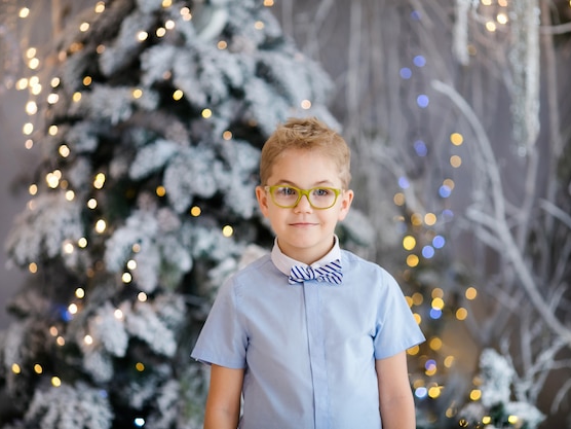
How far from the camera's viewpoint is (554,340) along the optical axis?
3.19 m

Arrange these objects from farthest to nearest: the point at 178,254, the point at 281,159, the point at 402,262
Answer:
the point at 402,262 > the point at 178,254 > the point at 281,159

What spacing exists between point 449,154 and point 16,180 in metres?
1.87

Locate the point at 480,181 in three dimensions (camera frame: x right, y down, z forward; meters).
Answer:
(0.83, -0.14, 3.25)

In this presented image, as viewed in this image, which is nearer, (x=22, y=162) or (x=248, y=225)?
(x=248, y=225)

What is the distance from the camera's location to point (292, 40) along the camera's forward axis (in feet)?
10.1

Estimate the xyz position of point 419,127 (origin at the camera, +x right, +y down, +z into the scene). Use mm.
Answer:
(575, -375, 3268)

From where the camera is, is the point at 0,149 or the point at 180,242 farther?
the point at 0,149

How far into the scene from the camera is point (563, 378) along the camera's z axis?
10.5 ft

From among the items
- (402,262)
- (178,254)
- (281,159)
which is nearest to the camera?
(281,159)

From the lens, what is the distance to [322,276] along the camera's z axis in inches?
60.1

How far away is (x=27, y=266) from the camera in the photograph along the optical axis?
9.48 ft

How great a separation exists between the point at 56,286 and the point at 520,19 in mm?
2115

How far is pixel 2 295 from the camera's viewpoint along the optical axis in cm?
334

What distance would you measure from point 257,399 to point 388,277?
1.21 feet

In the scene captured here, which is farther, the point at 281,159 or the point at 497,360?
the point at 497,360

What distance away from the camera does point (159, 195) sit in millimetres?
2747

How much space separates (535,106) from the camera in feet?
10.1

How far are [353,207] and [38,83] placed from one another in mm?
1379

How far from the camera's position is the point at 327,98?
3.16m

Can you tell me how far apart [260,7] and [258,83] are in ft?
1.23

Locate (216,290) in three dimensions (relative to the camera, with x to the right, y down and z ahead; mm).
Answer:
(-245, 269, 2698)

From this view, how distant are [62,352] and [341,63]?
1.62 m
